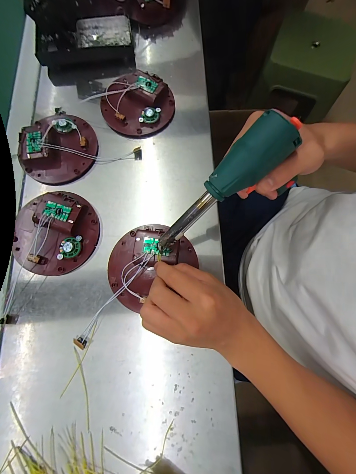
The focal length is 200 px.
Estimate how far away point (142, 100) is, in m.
0.32
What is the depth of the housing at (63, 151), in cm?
31.8
